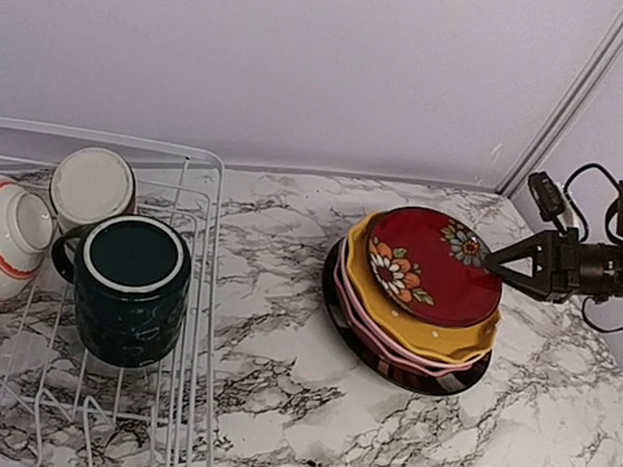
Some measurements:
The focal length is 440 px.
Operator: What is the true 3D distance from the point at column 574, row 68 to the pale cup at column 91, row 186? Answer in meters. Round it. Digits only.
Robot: 0.81
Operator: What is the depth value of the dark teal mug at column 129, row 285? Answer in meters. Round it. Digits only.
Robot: 0.26
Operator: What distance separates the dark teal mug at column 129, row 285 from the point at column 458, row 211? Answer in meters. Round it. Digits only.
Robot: 0.59
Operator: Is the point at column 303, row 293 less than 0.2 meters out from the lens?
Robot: No
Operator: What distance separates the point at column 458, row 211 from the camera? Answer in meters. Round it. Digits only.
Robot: 0.72
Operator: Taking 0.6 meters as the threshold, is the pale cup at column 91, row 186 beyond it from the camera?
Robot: No
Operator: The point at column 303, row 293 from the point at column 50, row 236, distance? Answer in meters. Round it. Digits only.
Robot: 0.26
